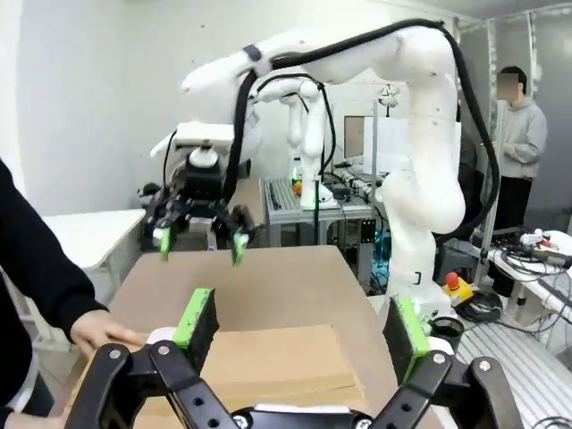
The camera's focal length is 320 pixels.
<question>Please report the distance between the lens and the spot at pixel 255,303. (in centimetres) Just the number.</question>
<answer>69</answer>
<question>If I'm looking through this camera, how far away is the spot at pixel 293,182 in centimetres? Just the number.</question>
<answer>238</answer>
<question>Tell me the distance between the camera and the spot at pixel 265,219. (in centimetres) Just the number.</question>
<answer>182</answer>
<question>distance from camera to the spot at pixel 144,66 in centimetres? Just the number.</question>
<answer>273</answer>
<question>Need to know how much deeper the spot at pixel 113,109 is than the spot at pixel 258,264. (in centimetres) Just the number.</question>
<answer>167</answer>
